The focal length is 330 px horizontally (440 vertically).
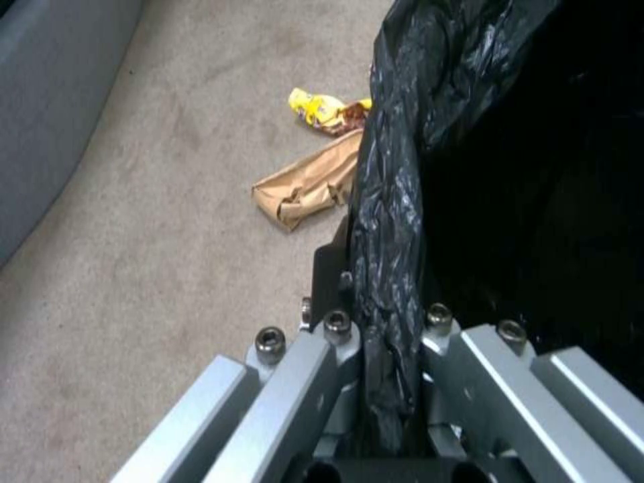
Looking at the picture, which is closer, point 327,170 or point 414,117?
point 414,117

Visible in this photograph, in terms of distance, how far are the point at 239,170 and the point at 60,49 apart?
0.364 metres

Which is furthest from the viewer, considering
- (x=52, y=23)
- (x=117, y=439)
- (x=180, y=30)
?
(x=180, y=30)

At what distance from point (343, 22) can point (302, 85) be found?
19.2 cm

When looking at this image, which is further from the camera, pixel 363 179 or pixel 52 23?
pixel 52 23

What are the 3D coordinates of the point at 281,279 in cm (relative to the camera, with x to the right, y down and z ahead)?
(-5.8, 3.5, 49.2)

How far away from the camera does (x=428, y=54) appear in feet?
0.387

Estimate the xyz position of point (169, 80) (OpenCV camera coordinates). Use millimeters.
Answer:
(-341, -283, 737)

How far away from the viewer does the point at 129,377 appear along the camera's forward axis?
0.449 m

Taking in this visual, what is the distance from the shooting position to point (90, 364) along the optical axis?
0.462 metres

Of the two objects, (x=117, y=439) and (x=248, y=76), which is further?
(x=248, y=76)

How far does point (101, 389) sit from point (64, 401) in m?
0.050

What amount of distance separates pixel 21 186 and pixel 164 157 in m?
0.221

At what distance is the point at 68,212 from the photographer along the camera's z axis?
590 mm

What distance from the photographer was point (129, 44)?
81.0 centimetres

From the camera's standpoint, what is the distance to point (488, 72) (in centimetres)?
12.6

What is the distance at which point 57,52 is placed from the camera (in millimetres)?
584

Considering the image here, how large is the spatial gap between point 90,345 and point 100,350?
20mm

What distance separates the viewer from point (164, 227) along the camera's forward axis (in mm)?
556

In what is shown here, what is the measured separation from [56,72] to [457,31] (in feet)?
2.357

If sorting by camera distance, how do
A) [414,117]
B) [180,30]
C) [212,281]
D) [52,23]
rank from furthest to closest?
[180,30], [52,23], [212,281], [414,117]

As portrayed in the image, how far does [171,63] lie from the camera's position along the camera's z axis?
76.6cm

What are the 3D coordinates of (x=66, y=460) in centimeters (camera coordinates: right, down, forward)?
(-31.6, 19.8, 40.8)
